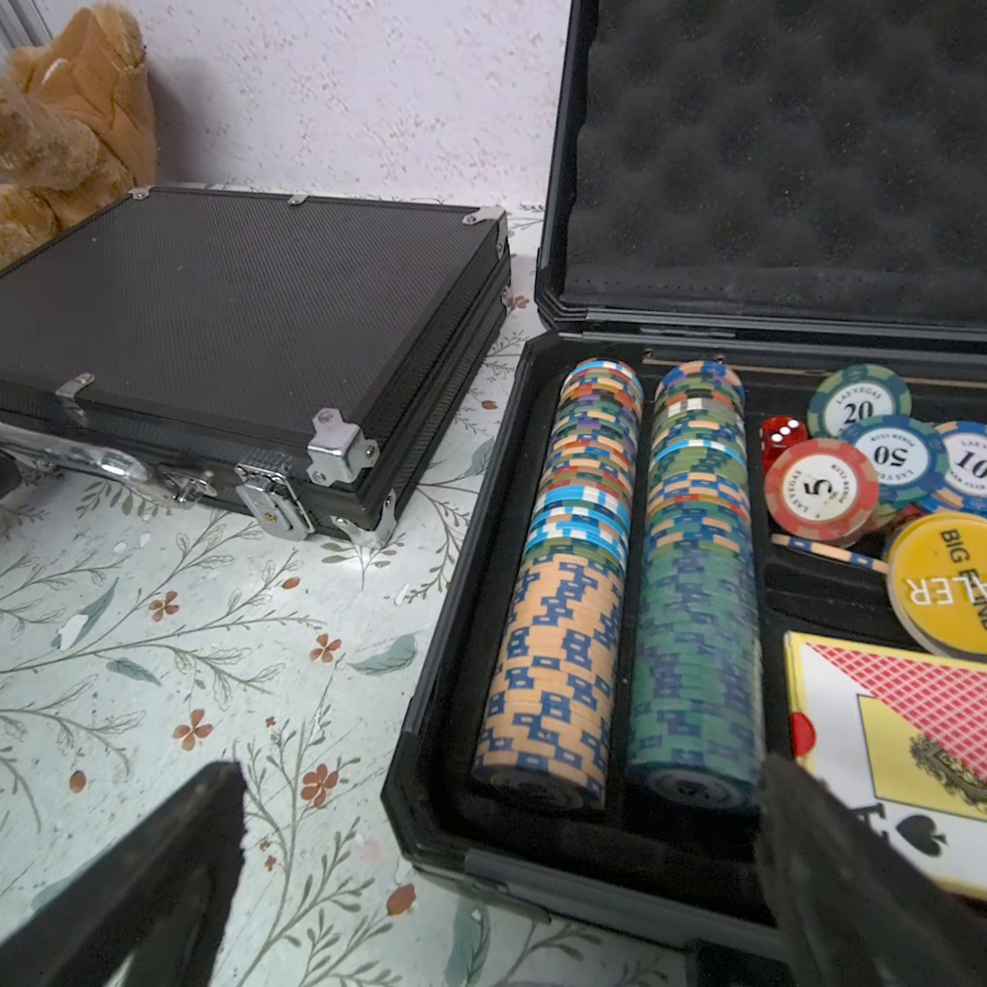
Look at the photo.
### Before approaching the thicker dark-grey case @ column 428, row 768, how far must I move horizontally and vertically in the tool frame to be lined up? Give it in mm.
left: 22 mm, down: 50 mm

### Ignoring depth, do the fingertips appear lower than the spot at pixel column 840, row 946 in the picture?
no

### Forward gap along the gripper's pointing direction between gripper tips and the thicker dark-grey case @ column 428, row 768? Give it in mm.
44 mm

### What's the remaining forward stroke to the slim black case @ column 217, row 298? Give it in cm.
25 cm

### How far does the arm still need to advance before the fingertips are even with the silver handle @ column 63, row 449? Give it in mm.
189 mm

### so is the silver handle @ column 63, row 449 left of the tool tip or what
yes

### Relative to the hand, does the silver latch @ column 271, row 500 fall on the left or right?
left

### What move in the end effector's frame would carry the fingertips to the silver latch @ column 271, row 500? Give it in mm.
left: 105 mm, down: 28 mm, forward: 153 mm

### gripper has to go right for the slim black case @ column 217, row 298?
no

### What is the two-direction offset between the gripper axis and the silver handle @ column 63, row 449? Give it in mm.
left: 222 mm, down: 21 mm

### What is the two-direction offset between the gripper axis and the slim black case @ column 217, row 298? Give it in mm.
left: 161 mm, up: 37 mm

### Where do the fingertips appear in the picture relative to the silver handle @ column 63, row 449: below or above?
below

